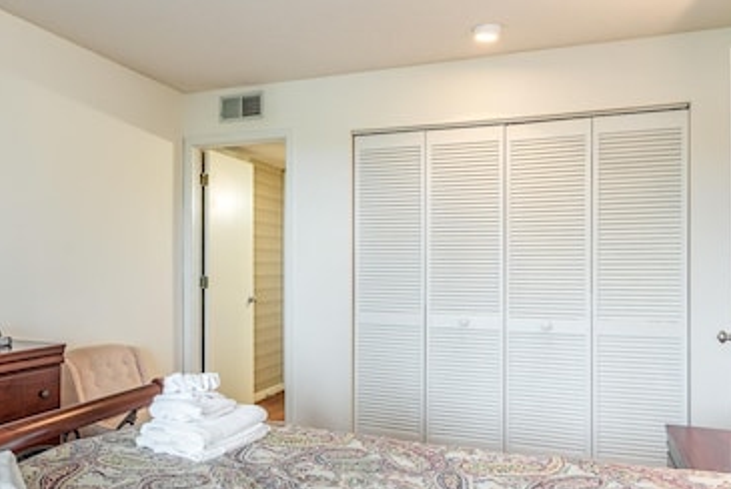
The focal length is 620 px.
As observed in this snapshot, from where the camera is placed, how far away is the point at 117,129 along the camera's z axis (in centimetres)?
347

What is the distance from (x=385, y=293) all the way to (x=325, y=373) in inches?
24.8

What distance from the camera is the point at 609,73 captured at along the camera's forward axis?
3.50 meters

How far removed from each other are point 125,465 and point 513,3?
97.9 inches

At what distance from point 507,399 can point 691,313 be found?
102 centimetres

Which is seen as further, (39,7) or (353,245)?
(353,245)

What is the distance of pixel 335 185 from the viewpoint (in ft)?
12.8

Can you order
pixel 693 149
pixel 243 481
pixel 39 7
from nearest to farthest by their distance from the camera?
1. pixel 243 481
2. pixel 39 7
3. pixel 693 149

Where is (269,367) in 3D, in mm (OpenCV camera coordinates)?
(-890, 1120, 5563)

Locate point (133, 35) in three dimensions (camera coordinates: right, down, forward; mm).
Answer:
(-1187, -1064, 3047)

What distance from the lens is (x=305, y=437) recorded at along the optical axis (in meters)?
1.89

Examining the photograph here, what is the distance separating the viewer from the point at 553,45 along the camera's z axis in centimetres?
351

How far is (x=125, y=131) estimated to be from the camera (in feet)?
11.6

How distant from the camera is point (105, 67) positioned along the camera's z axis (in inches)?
133

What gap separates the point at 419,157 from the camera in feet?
12.5

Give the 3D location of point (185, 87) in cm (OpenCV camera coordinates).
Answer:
(-120, -104, 400)

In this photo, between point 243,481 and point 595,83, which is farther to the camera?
point 595,83

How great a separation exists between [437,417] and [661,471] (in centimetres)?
210

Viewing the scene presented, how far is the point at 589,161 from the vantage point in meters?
3.57

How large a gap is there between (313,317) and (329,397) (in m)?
0.51

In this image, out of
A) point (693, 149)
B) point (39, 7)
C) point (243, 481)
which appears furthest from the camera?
point (693, 149)

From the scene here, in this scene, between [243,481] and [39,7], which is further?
[39,7]

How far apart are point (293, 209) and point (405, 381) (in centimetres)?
127
